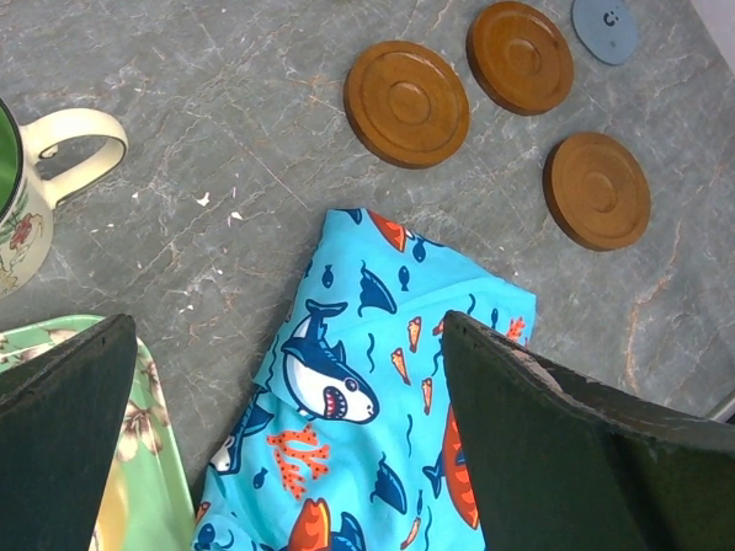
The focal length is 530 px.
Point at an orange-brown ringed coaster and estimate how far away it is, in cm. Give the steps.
Position in the image: (405, 102)
Edge pixels: (351, 68), (462, 141)
Apparent span = sqrt((462 - 351)**2 + (141 - 68)**2) = 133 px
Real span ~ 10.9 cm
Depth = focal length * real span / apparent span = 530 * 10.9 / 133 = 43.4 cm
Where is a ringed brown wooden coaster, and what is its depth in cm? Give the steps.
Position in the image: (517, 49)
Edge pixels: (487, 9), (553, 107)
Apparent span = sqrt((553 - 487)**2 + (107 - 9)**2) = 118 px
Real span ~ 10.6 cm
Depth = focal length * real span / apparent span = 530 * 10.6 / 118 = 47.6 cm
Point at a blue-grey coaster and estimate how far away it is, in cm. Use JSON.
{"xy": [605, 25], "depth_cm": 53.2}
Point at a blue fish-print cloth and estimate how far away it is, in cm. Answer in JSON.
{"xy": [325, 467], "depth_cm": 33.0}
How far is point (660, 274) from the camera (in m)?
0.48
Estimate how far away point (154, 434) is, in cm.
32.5
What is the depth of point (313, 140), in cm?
40.7
